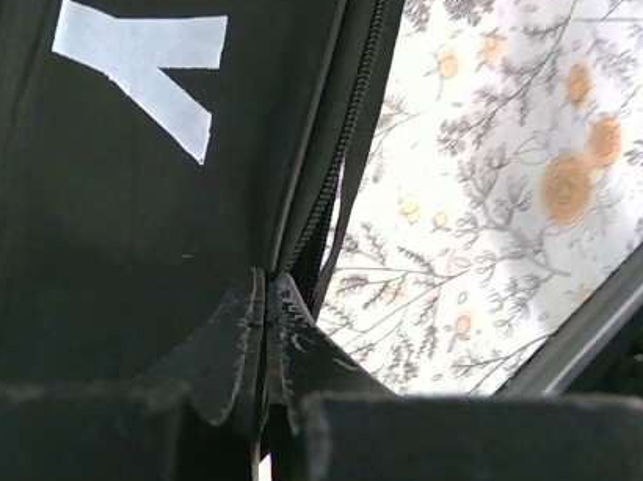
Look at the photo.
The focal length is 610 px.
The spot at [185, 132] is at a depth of 0.18 m.
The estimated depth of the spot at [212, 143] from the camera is 0.19 m.
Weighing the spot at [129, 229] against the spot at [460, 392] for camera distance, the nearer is the spot at [129, 229].
